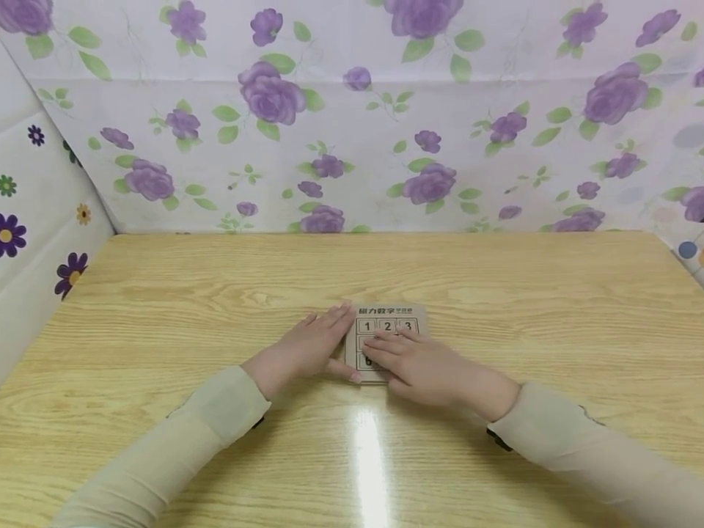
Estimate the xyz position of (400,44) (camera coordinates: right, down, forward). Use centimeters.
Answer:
(5.7, -28.8, 42.8)

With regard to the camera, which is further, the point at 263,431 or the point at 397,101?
the point at 397,101

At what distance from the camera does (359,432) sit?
1.369ft

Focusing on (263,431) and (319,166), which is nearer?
(263,431)

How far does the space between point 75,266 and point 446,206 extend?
629mm

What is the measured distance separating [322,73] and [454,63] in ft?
0.537

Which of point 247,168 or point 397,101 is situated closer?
point 397,101

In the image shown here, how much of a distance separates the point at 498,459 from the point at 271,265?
440mm

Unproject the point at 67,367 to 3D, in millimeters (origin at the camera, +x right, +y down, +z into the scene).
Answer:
(-387, 156, 477)

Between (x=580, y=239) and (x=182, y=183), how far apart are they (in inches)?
27.76

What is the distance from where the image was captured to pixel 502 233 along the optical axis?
67.4cm

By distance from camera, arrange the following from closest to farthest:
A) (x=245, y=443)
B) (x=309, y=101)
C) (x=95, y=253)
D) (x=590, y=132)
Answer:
(x=245, y=443), (x=309, y=101), (x=590, y=132), (x=95, y=253)

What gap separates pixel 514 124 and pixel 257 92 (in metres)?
0.356

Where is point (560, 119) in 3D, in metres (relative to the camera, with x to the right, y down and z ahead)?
(0.291, -0.225, 0.513)

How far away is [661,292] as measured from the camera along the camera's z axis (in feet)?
1.904

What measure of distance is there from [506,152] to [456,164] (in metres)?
0.073

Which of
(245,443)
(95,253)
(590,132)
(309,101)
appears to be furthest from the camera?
(95,253)

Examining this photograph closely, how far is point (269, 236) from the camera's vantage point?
0.664 meters

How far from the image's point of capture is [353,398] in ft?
1.483

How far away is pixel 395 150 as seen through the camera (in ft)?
1.771

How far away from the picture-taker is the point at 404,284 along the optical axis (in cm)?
58.4

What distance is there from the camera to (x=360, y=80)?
0.456 m

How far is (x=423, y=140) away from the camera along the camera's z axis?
20.72 inches
